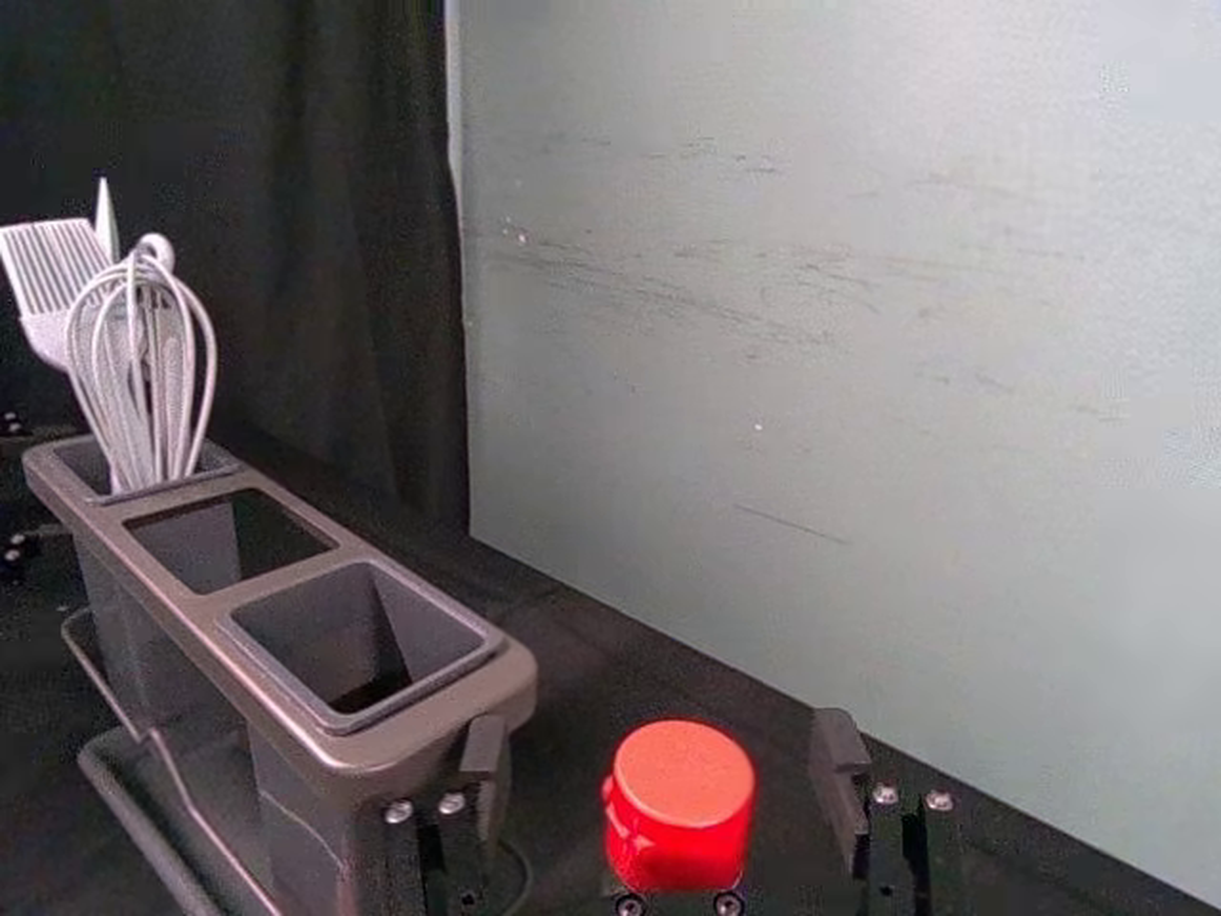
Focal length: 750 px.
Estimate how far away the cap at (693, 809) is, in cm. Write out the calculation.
Actual span ≈ 3.1 cm
Edges: (602, 802), (752, 815)
Span in pixels = sqrt((752 - 602)^2 + (815 - 802)^2) = 151 px
Depth = focal length * actual span / span in pixels = 750 * 3.1 / 151 = 15.4 cm
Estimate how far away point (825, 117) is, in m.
0.63
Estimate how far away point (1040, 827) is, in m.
0.36
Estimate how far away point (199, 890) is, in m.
0.28
